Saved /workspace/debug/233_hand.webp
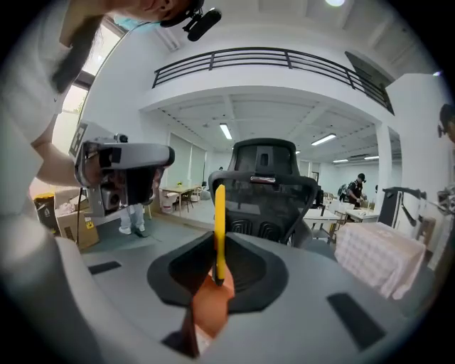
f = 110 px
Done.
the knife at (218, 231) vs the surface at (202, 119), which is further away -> surface at (202, 119)
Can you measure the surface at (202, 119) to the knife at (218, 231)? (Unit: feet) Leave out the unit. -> 11.1
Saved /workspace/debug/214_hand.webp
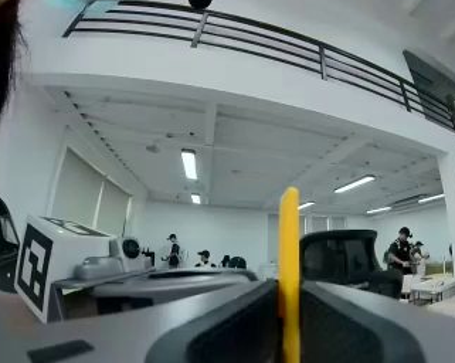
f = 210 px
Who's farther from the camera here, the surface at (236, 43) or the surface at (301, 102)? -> surface at (236, 43)
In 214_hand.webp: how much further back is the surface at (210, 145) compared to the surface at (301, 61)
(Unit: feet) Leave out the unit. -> 2.4
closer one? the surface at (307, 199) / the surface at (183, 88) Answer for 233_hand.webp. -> surface at (307, 199)
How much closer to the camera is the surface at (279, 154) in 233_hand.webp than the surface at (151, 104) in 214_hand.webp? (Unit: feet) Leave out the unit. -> 6.5
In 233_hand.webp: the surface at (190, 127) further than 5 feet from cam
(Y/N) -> Y.
